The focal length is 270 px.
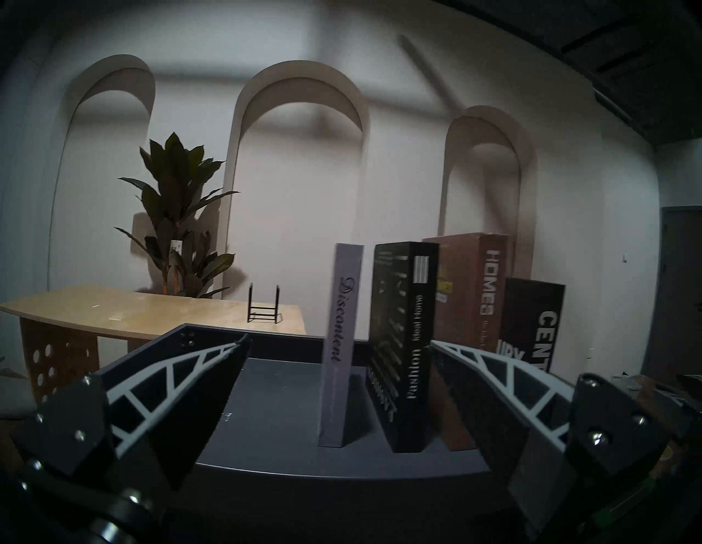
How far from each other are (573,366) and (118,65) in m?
4.104

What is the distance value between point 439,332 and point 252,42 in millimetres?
1903

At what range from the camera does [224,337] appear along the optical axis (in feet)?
1.675

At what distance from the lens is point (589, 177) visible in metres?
1.861

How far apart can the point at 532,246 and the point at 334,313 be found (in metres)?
2.032

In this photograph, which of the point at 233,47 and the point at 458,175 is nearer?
the point at 233,47

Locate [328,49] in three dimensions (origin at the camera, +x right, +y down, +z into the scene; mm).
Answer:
(-98, -1349, 1466)

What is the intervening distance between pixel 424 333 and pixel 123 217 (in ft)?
6.300

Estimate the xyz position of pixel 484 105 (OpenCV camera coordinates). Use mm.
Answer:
(964, -1131, 1660)

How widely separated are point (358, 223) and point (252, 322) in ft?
2.883

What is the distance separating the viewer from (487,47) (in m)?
1.647

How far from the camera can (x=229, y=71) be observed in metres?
1.376

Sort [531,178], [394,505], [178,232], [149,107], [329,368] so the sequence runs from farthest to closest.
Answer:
1. [531,178]
2. [149,107]
3. [178,232]
4. [329,368]
5. [394,505]

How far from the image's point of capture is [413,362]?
0.958ft

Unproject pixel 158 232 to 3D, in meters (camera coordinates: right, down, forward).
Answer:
(-0.870, -0.176, 1.163)

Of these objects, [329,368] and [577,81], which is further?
[577,81]

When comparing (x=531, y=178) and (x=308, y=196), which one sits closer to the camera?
(x=308, y=196)

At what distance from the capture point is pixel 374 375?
414 millimetres

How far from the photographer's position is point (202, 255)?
137.0 cm

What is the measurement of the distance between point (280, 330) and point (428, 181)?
1.259 metres

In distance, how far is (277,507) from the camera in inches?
7.27

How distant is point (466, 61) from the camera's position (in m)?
1.622

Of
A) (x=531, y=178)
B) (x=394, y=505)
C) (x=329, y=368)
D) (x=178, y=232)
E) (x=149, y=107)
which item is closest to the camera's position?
(x=394, y=505)
